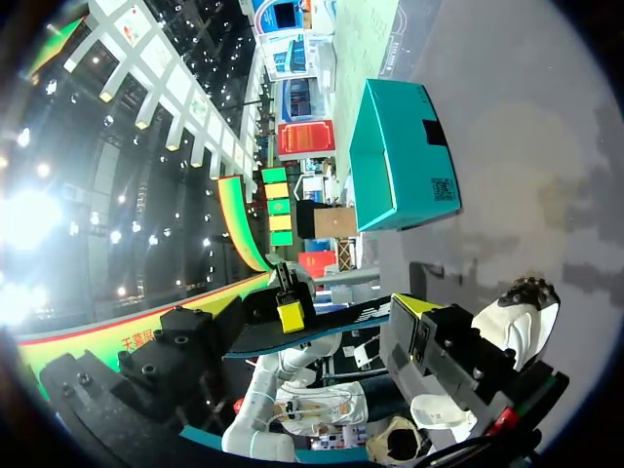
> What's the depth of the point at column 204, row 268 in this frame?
258.4 inches
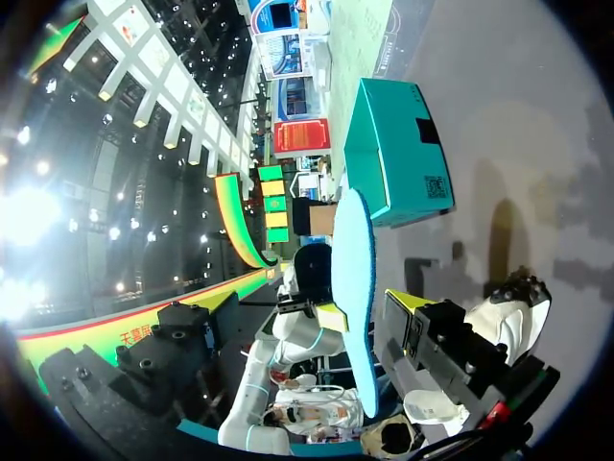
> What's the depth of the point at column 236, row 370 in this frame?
234.8 inches
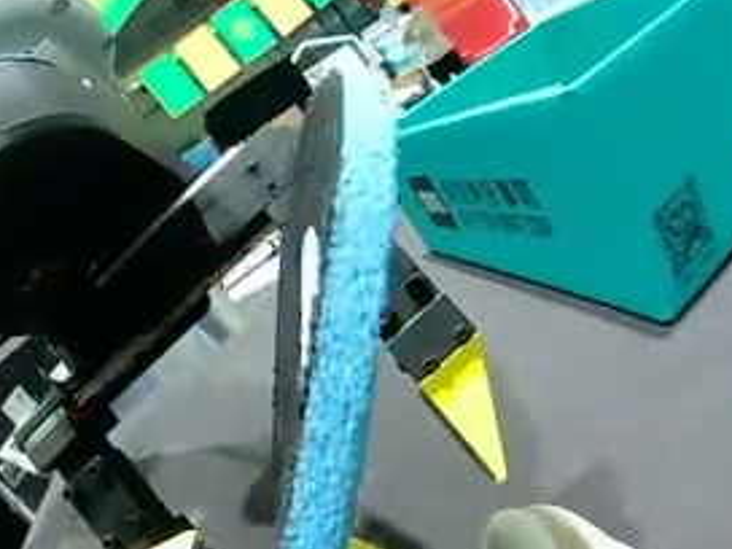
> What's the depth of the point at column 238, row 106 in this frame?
207.0 inches
